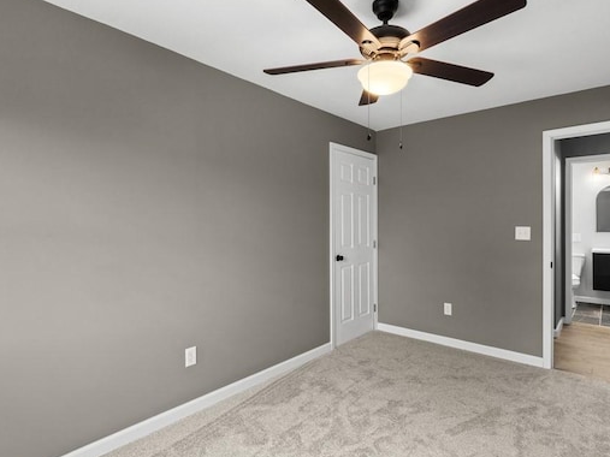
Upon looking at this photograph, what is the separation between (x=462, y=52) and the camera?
7.44 ft

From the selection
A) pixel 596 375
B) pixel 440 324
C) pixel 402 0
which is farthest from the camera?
pixel 440 324

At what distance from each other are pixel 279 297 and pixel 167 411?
1180 millimetres

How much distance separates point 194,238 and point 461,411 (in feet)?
7.23

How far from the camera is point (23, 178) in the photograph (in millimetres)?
1867

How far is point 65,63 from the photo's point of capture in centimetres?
199

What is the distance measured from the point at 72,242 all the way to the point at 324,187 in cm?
220

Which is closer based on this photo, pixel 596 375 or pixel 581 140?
pixel 596 375

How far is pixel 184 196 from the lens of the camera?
8.18 ft

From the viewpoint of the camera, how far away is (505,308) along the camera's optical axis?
3.31 m

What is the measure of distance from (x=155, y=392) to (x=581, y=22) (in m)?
3.35

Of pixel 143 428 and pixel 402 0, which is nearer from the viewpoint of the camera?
pixel 402 0

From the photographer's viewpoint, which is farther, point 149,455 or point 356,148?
point 356,148

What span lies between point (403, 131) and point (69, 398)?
3.74 meters

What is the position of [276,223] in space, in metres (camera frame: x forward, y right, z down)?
(3.13, -0.24, -0.05)

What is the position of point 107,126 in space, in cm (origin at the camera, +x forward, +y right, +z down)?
(214, -113, -59)

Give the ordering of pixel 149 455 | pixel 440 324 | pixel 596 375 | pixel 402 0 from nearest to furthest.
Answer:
pixel 402 0 → pixel 149 455 → pixel 596 375 → pixel 440 324

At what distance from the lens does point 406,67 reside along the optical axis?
5.62 ft

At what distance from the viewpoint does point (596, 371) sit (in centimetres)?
297

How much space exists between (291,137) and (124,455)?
8.47 ft

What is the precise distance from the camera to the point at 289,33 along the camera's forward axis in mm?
2123

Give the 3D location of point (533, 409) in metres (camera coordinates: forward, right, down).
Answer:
(2.37, 1.60, 1.27)

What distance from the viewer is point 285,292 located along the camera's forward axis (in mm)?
3216
